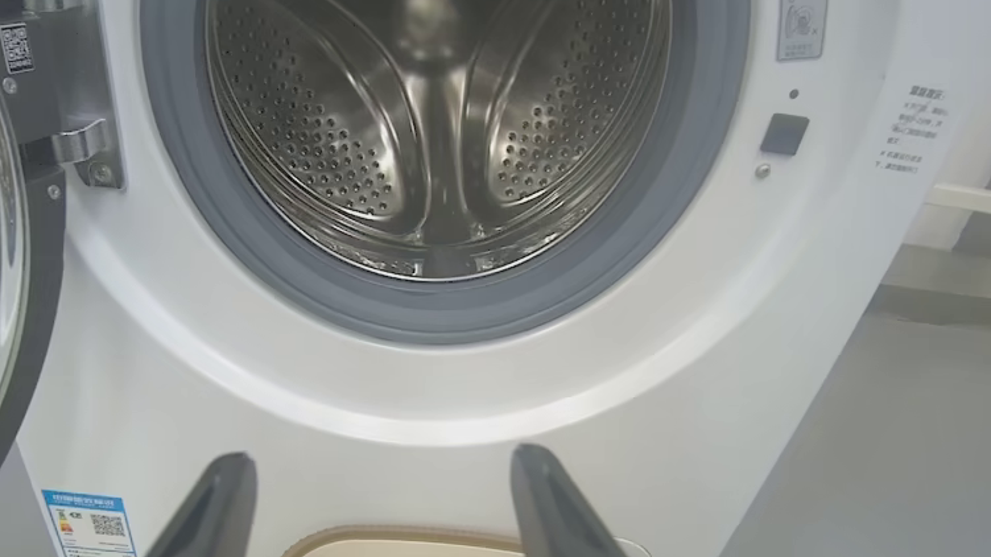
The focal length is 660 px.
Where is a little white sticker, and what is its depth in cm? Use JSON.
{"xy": [87, 519], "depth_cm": 52.3}
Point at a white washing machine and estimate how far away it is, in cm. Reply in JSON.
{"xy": [193, 176], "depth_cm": 37.7}
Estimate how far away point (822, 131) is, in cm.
35.8
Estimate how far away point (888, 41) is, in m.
0.323
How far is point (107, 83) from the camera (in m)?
0.344
